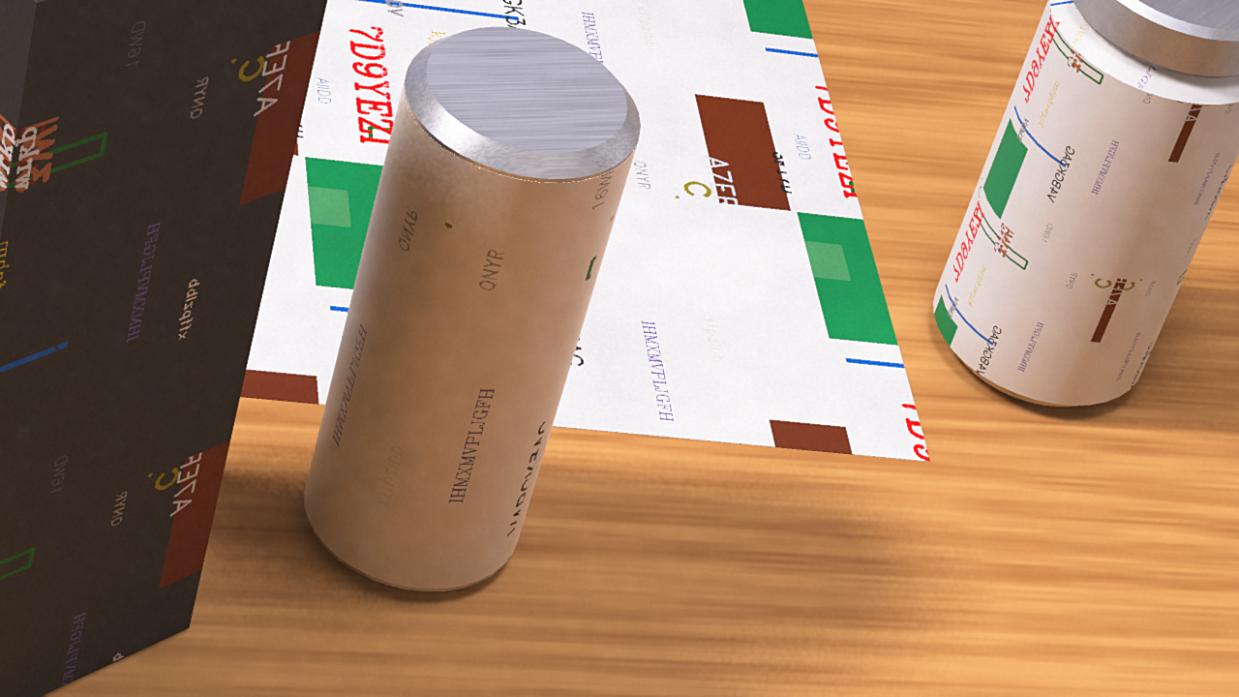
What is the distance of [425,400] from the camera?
757 millimetres

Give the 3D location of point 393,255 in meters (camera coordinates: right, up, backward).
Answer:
(-0.050, 0.021, -0.742)

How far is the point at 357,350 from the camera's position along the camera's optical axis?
764 mm

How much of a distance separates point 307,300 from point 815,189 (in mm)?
168

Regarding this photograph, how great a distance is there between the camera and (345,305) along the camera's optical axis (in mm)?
873

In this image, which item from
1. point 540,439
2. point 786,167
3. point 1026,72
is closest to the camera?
point 540,439

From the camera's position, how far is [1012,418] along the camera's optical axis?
90.3 cm

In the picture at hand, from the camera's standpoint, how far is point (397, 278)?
0.743 meters

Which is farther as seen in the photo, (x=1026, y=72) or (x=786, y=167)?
(x=786, y=167)

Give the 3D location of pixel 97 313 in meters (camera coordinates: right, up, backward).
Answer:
(-0.105, 0.007, -0.671)

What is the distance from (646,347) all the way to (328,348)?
0.087 m

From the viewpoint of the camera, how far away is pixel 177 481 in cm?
73.0

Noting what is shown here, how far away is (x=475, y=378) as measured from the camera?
29.58 inches

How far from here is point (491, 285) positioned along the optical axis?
0.734 meters

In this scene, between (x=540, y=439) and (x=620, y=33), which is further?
(x=620, y=33)

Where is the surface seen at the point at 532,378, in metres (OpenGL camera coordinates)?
(-0.020, -0.007, -0.758)

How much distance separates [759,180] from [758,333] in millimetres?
69

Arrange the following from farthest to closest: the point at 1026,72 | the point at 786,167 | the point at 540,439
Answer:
the point at 786,167
the point at 1026,72
the point at 540,439

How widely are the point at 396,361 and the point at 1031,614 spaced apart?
19.0 cm

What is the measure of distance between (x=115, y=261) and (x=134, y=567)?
3.92 inches

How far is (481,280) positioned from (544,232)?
1.9cm

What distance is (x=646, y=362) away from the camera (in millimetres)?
884

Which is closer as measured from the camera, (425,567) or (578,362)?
(425,567)
